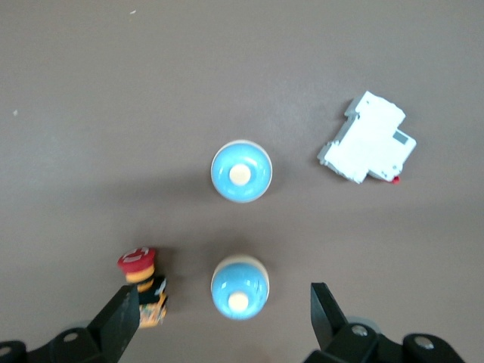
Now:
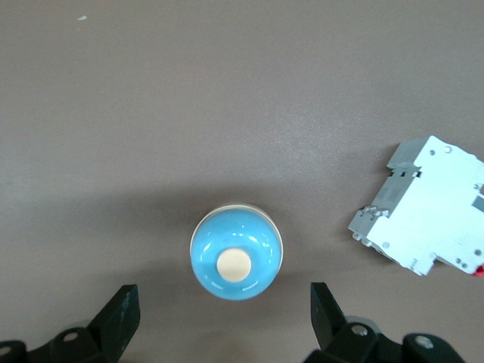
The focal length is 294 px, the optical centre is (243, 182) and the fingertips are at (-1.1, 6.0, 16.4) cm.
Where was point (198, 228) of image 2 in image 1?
[216, 156]
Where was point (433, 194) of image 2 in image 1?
[367, 130]
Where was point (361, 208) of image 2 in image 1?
[326, 143]
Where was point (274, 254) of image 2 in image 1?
[265, 169]
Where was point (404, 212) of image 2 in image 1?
[349, 142]
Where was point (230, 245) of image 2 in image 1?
[238, 162]
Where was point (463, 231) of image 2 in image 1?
[386, 153]
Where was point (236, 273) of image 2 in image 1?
[241, 179]
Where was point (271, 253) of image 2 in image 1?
[264, 169]
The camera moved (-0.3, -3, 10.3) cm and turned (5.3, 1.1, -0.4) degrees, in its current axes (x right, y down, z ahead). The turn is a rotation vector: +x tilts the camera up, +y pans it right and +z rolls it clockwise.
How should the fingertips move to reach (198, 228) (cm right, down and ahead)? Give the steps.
In image 1: (216, 156)
Lens distortion: small
With the camera's turn undone = (216, 156) rotated by (-5.3, -1.1, 0.4) degrees = (210, 183)
Parallax in y = 183 − 228 = -45 px
Pixels from centre = 183 − 182 = 1 px
Depth = (focal length × move down − pixels from centre × move ahead) ÷ parallax = (294 × (-3) − 1 × 10.3) ÷ (-45) = (-882 − 10.3) ÷ (-45) = -892.3 ÷ (-45) = 19.8 cm
Right of the camera = (x − centre x) × depth ÷ focal length = (198 − 243) × 19.8 ÷ 294 = -3.0 cm
Down from the camera = (y − centre y) × depth ÷ focal length = (228 − 182) × 19.8 ÷ 294 = 3.1 cm
From the fingertips = (right, down, depth) − fingertips = (-3.0, 3.1, 19.8) − (-1.1, 6.0, 16.4) = (-1.9, -2.9, 3.4) cm
If I closed now, would that point be between the fingertips? no
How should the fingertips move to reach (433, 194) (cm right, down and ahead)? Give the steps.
In image 1: (367, 130)
Lens distortion: small
With the camera's turn undone = (367, 130) rotated by (-5.3, -1.1, 0.4) degrees = (359, 159)
Parallax in x = 359 − 433 = -74 px
Pixels from centre = 359 − 243 = 116 px
Depth = (focal length × move right − pixels from centre × move ahead) ÷ parallax = (294 × (-0.3) − 116 × 10.3) ÷ (-74) = (-88.2 − 1194.8) ÷ (-74) = -1283 ÷ (-74) = 17.3 cm
Right of the camera = (x − centre x) × depth ÷ focal length = (433 − 243) × 17.3 ÷ 294 = 11.2 cm
Down from the camera = (y − centre y) × depth ÷ focal length = (194 − 182) × 17.3 ÷ 294 = 0.7 cm
From the fingertips = (right, down, depth) − fingertips = (11.2, 0.7, 17.3) − (-1.1, 6.0, 16.4) = (12.3, -5.3, 0.9) cm
If I closed now, would that point be between the fingertips? no
